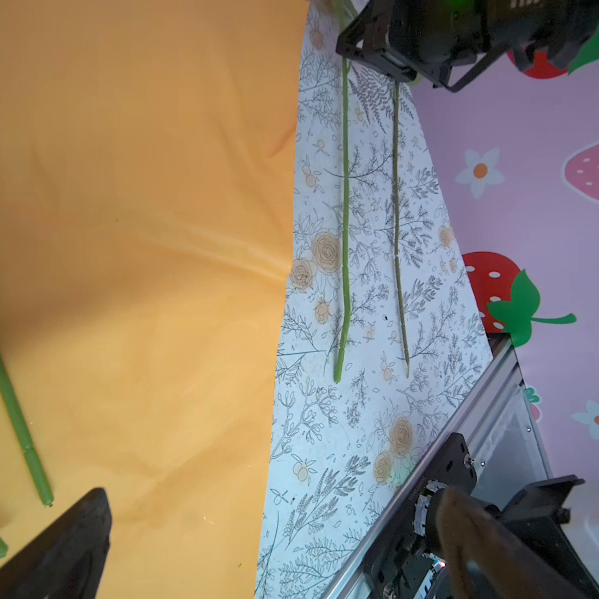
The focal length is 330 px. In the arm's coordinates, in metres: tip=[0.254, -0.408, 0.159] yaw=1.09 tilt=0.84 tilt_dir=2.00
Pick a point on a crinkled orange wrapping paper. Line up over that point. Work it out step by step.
Crinkled orange wrapping paper: at (96, 126)
Where the gripper would land: (143, 432)
Offset right in the picture ≈ -0.042 m
Offset up in the picture ≈ 0.184 m
Picture right, in the arm's axes = (cos(yaw), sin(yaw)) = (cos(1.09), sin(1.09)) = (0.462, 0.887)
Picture up, in the arm's axes = (-sin(yaw), cos(yaw)) = (-0.887, 0.462)
Move = offset right × picture right + offset up × picture up = -0.042 × (0.462, 0.887) + 0.184 × (-0.887, 0.462) = (-0.183, 0.048) m
New position = tip + move = (0.254, -0.408) + (-0.183, 0.048) = (0.071, -0.360) m
Length of the move = √((-0.183)² + 0.048²) = 0.189 m
Lined up already (within 0.02 m)? 0.189 ≥ 0.02, so no
